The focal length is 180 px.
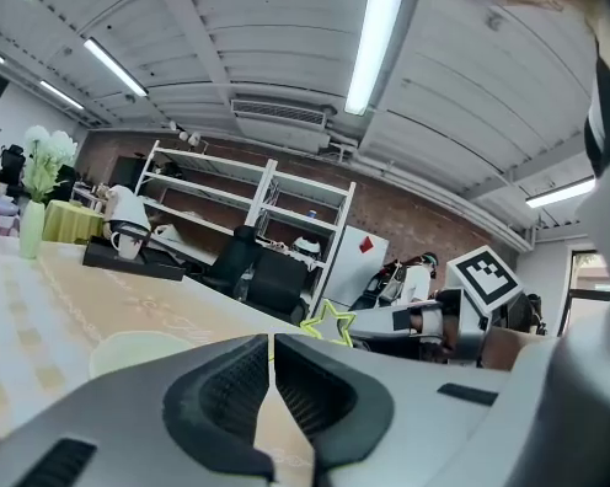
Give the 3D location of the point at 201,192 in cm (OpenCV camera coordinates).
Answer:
(-146.2, -74.7, 232.9)

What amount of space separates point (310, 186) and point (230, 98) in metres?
1.66

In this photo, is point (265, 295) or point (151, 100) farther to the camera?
point (151, 100)

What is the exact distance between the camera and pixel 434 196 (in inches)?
99.79

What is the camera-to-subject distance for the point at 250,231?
5.457ft

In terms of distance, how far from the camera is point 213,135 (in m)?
2.69

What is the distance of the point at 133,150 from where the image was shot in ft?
8.69

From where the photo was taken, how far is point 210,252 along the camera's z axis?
8.028 ft

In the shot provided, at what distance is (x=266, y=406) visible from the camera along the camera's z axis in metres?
0.20

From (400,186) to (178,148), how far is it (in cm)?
366.2

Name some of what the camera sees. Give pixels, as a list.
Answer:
- star stick [328, 325]

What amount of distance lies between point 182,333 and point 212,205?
2.69 m

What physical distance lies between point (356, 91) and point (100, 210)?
8.679ft

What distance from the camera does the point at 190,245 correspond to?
95.05 inches

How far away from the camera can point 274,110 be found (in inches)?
80.09

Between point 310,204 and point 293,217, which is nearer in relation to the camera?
point 293,217

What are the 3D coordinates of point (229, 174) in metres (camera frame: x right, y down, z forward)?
(-1.102, -1.056, 2.518)

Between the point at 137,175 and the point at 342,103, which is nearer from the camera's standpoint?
the point at 342,103
